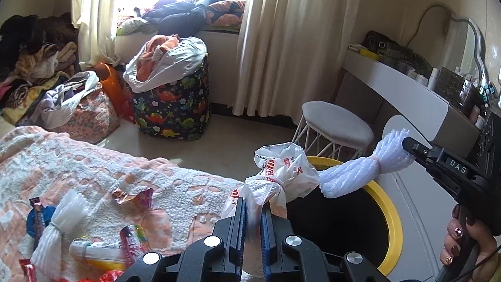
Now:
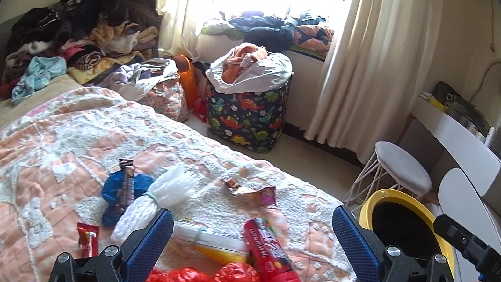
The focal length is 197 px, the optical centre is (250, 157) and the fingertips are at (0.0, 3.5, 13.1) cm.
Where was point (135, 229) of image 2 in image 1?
[44, 256]
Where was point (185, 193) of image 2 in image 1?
[80, 214]
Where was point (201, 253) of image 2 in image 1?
[92, 264]
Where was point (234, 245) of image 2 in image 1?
[112, 254]
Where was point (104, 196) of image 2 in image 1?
[29, 233]
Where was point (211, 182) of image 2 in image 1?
[103, 197]
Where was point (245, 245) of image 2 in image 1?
[122, 252]
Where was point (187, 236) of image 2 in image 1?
[78, 252]
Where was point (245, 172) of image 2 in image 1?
[132, 178]
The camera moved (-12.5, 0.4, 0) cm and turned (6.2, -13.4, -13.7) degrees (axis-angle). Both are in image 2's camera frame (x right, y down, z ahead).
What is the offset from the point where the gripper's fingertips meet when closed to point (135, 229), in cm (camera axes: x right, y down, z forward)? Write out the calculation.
In image 1: (44, 256)
Lens distortion: too large to triangulate
Depth by eye: about 14.9 cm
Right of the camera: about -10.5 cm
Down from the camera: about 6.6 cm
From the fingertips = (right, down, depth) - fingertips = (-10.5, 6.6, 14.9) - (0.0, 3.5, 13.1) = (-10.5, 3.1, 1.8) cm
Is that point where the fingertips would close? no
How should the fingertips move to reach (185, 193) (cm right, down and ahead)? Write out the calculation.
In image 1: (80, 214)
Lens distortion: too large to triangulate
Depth by eye: about 24.2 cm
Right of the camera: about -8.4 cm
Down from the camera: about 4.7 cm
From the fingertips = (right, down, depth) - fingertips = (-8.4, 4.7, 24.2) - (0.0, 3.5, 13.1) = (-8.4, 1.2, 11.1) cm
Is that point where the fingertips would close? no
